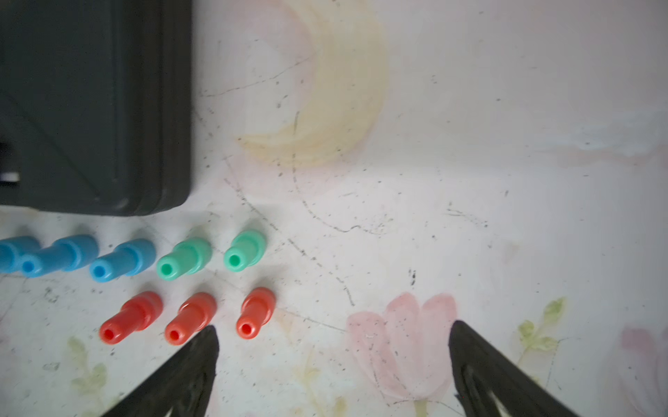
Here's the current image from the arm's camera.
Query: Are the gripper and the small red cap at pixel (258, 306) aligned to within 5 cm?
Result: nope
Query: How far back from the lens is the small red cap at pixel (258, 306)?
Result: 18.5 cm
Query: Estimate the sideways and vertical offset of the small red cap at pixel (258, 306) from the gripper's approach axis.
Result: left: 5.8 cm and down: 6.3 cm
